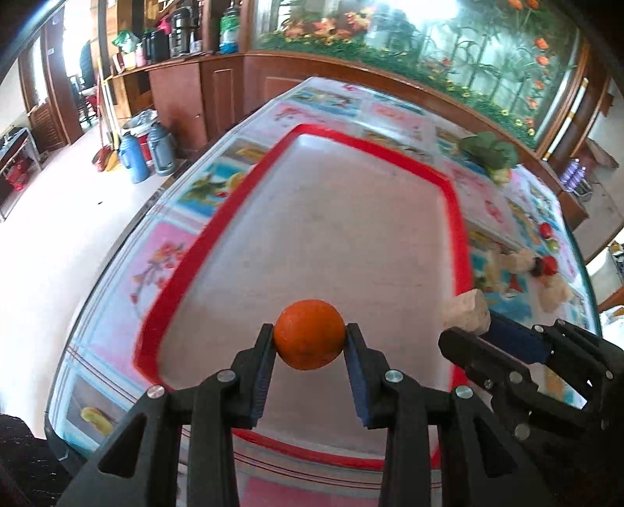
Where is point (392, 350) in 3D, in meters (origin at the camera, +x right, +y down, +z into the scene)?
(0.059, 0.058, 0.156)

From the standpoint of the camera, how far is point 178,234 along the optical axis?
17.7 centimetres

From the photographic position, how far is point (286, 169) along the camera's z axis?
0.236 meters

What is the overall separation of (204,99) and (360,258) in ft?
4.556

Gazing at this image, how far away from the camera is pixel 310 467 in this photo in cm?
11.0

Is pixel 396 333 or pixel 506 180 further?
pixel 506 180

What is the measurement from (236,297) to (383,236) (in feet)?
0.448

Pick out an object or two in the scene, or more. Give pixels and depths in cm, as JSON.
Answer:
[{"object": "beige chunk", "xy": [468, 312], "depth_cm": 10.2}, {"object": "red-rimmed tray", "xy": [296, 134], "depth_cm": 25.3}]

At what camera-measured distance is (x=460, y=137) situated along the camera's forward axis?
0.395 meters

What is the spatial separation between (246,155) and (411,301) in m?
0.225

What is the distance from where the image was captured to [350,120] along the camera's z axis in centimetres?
34.3

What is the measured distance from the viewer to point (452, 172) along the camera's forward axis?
0.311 m

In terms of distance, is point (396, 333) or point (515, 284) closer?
point (396, 333)

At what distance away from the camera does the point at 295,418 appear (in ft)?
0.408

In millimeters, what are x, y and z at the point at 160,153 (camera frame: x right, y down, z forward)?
(-915, -708, 1147)

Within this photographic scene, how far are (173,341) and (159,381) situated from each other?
0.101 ft

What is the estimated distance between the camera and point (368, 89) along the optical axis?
43.9cm

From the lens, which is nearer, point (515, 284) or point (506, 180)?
point (515, 284)
